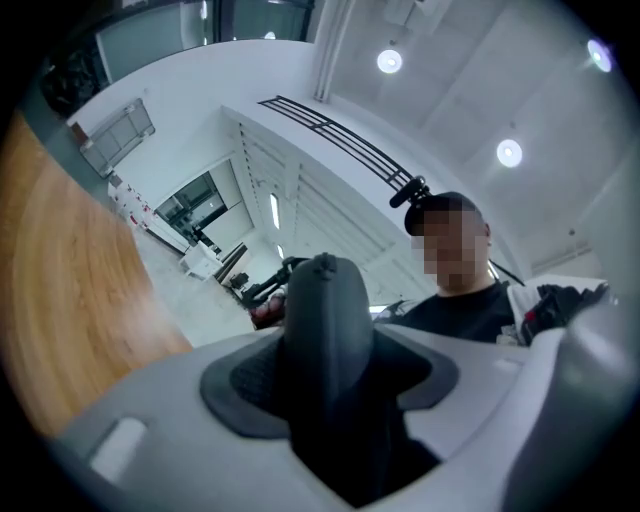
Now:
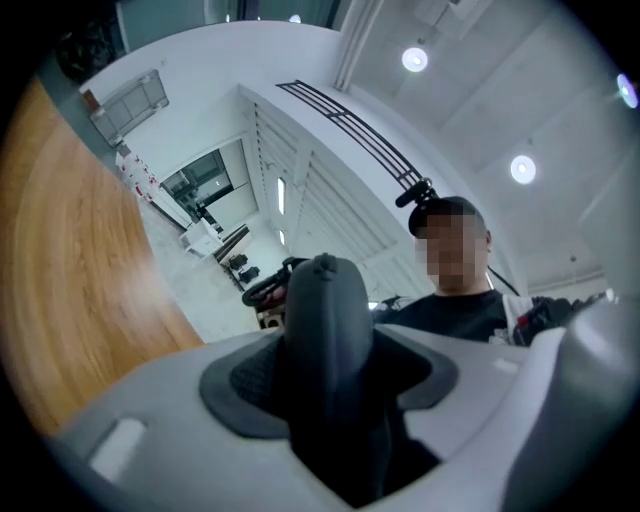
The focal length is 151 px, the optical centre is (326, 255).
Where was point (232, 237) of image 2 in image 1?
[231, 257]
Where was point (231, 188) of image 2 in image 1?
[225, 208]
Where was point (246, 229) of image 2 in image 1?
[244, 247]
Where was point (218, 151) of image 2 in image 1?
[208, 173]
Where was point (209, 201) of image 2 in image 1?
[205, 223]
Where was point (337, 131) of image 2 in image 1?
[322, 141]
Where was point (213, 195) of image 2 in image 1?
[208, 217]
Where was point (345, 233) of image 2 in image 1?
[342, 241]
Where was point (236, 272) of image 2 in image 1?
[238, 291]
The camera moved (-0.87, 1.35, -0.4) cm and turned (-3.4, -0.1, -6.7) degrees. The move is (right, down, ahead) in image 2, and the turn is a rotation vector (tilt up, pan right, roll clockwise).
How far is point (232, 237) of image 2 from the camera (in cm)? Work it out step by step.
In image 1: (231, 257)
Lens distortion: too large to triangulate
Depth by eye ~ 447.3 cm
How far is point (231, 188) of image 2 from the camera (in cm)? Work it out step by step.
In image 1: (225, 208)
Lens distortion: too large to triangulate
Depth by eye ~ 351.1 cm
